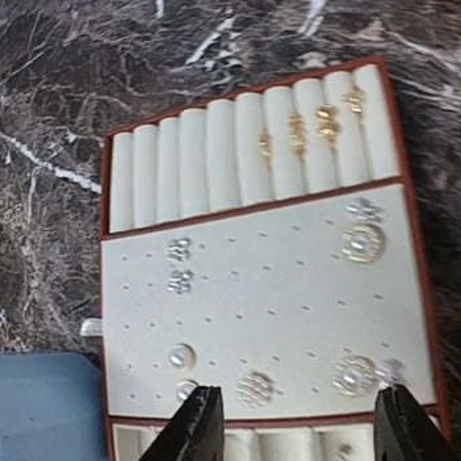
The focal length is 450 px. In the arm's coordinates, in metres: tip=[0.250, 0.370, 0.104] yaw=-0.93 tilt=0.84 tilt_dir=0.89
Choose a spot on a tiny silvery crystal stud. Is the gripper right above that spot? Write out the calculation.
Tiny silvery crystal stud: at (180, 279)
Spot straight below the gripper: (351, 379)
Offset right in the image ≈ -0.075 m
Offset up in the image ≈ 0.042 m
Image right, in the arm's axes = (cos(yaw), sin(yaw)) = (cos(-0.93), sin(-0.93)) = (0.598, -0.802)
Image up, in the arm's axes = (-sin(yaw), cos(yaw)) = (0.802, 0.598)
Move = offset right × image right + offset up × image up = -0.075 × (0.598, -0.802) + 0.042 × (0.802, 0.598) = (-0.011, 0.085) m
New position = tip + move = (0.250, 0.370) + (-0.011, 0.085) = (0.239, 0.455) m
Distance to move = √((-0.011)² + 0.085²) = 0.086 m
Lined up (within 0.02 m)? 0.086 ≥ 0.02, so no
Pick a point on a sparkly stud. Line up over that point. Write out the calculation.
Sparkly stud: at (255, 388)
Spot straight below the gripper: (351, 379)
Offset right in the image ≈ -0.038 m
Offset up in the image ≈ -0.004 m
Image right, in the arm's axes = (cos(yaw), sin(yaw)) = (cos(-0.93), sin(-0.93)) = (0.598, -0.802)
Image up, in the arm's axes = (-sin(yaw), cos(yaw)) = (0.802, 0.598)
Move = offset right × image right + offset up × image up = -0.038 × (0.598, -0.802) + (-0.004) × (0.802, 0.598) = (-0.026, 0.028) m
New position = tip + move = (0.250, 0.370) + (-0.026, 0.028) = (0.224, 0.398) m
Distance to move = √((-0.026)² + 0.028²) = 0.038 m
Lined up before moving (within 0.02 m)? 0.038 ≥ 0.02, so no
